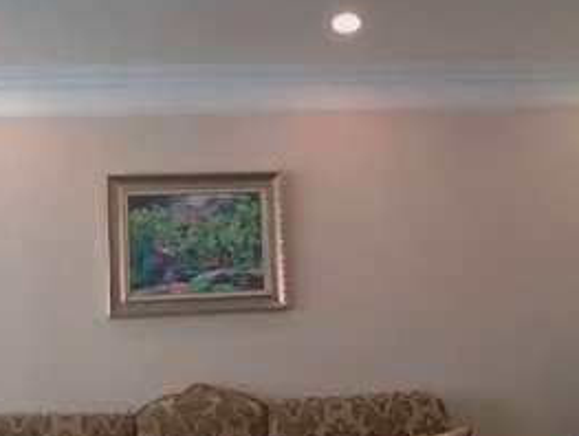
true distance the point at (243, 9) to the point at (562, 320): 2.1 m
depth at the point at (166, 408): 3.6 m
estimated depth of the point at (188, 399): 3.6 m
